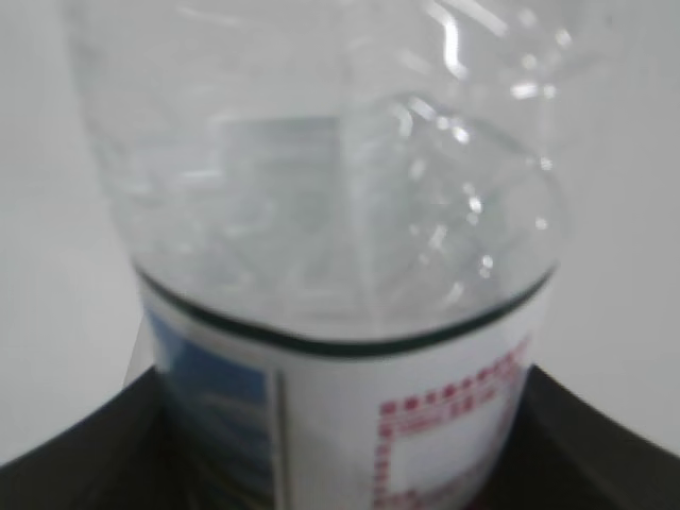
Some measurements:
depth at pixel 21,182 = 0.370 metres
relative depth pixel 107,248 wrt pixel 589,328 = 0.119 metres
pixel 83,240 distance from viewpoint = 0.431 metres
viewer distance to pixel 634,222 = 0.347 metres
camera depth of pixel 28,95 = 0.376 metres
depth reading for pixel 622,403 = 0.325 metres
Euclidean distance pixel 107,248 to pixel 589,328 = 0.389 metres
pixel 21,182 → pixel 634,222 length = 0.420 metres
